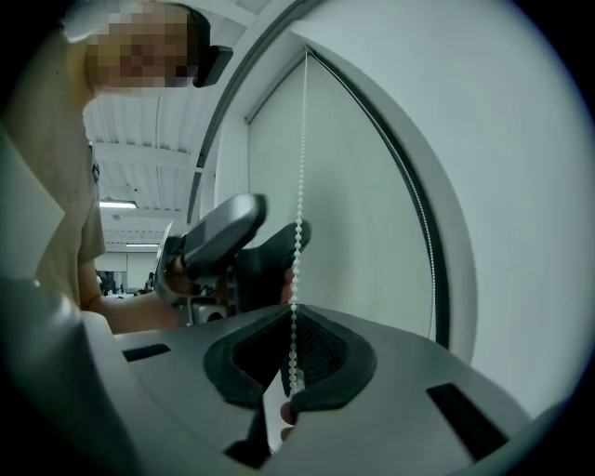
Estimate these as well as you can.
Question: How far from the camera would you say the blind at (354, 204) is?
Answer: 38.4 cm from the camera.

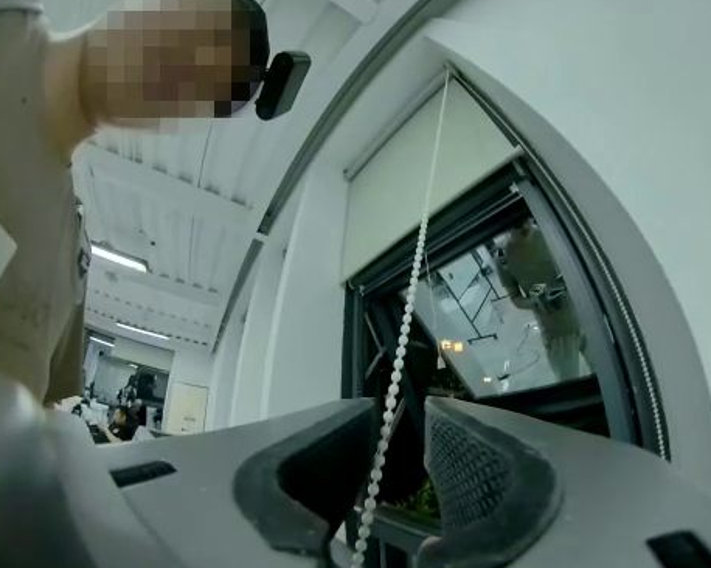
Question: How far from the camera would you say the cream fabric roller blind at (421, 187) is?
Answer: 71.8 cm from the camera.

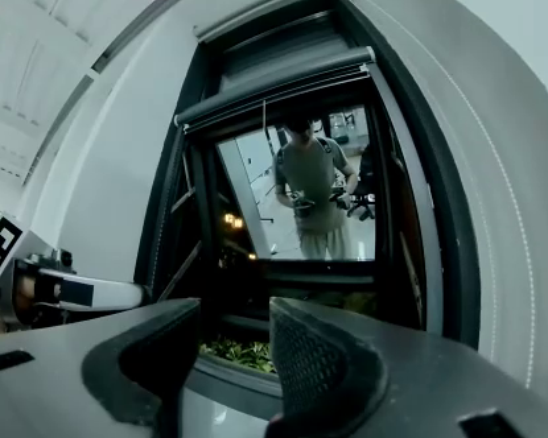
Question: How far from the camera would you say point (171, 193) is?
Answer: 64.6 cm from the camera.

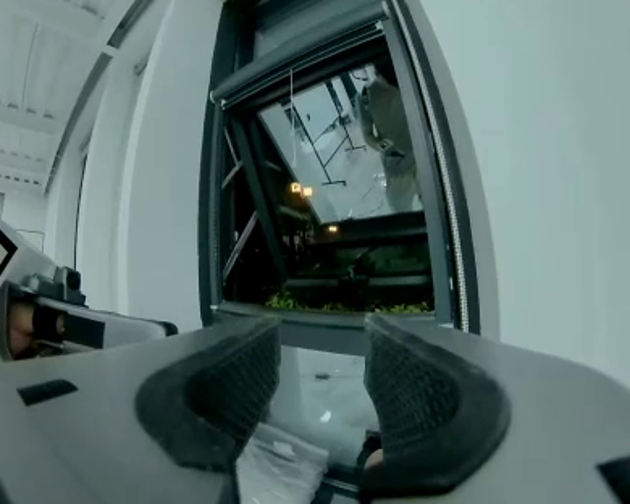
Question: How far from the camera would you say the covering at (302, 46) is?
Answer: 59.1 cm from the camera.

